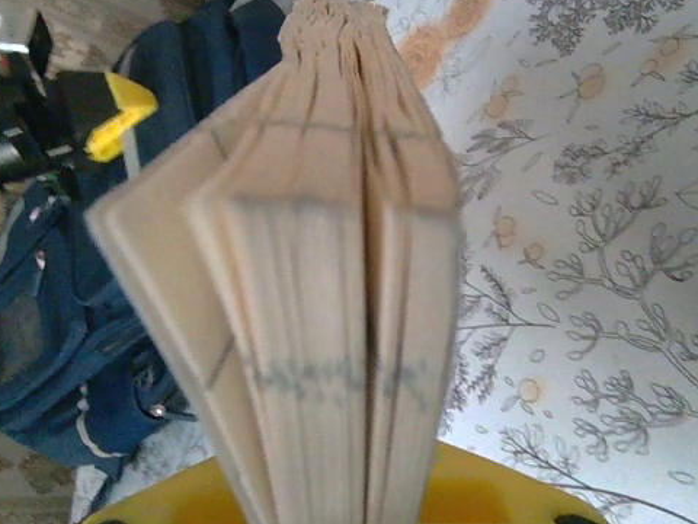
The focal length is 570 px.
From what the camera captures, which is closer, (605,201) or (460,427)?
(605,201)

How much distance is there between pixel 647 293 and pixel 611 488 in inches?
2.58

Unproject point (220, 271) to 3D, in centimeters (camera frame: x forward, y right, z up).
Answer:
(5.2, -1.2, -0.1)

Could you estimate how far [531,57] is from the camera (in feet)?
0.836

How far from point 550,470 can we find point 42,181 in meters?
0.374

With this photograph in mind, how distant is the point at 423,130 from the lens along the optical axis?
0.202ft

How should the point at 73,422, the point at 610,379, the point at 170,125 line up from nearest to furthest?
the point at 610,379 < the point at 170,125 < the point at 73,422

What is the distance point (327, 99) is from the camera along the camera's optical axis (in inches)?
2.49

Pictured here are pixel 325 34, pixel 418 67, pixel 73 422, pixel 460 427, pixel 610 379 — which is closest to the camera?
pixel 325 34

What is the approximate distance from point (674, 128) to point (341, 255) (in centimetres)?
19.1

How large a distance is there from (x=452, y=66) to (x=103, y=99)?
0.245 metres

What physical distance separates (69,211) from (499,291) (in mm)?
413

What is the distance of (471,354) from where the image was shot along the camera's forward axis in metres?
0.249

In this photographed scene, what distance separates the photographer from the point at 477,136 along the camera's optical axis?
0.272 metres

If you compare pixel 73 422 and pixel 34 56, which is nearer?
pixel 34 56

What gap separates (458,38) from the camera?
297 millimetres

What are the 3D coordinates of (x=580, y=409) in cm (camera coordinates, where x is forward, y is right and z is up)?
(20.5, 8.2, -5.2)

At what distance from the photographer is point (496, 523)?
6.8 centimetres

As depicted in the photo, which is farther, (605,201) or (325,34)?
(605,201)

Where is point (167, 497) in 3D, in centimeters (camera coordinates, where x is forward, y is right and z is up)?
(6.9, -2.2, -2.8)

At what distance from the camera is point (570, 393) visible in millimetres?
210

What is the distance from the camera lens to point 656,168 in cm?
20.0

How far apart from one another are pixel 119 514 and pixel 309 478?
27 millimetres
